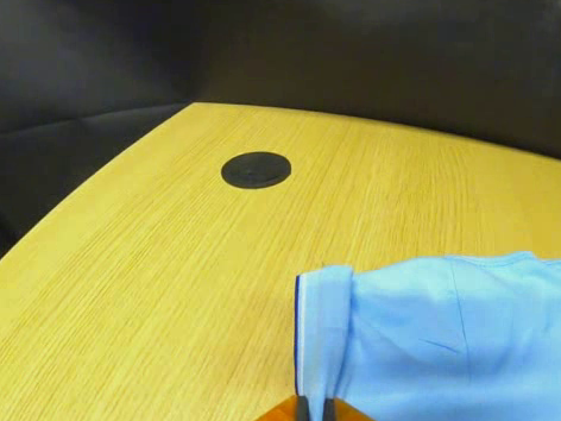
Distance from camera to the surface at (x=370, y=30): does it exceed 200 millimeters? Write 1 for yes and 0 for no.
1

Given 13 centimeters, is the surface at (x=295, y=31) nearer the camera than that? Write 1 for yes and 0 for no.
0

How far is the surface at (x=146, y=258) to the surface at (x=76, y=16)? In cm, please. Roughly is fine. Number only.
32

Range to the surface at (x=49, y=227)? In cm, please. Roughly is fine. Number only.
21

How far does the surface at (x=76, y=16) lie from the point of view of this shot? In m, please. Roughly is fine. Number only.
0.30

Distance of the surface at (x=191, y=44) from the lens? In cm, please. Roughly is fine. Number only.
32

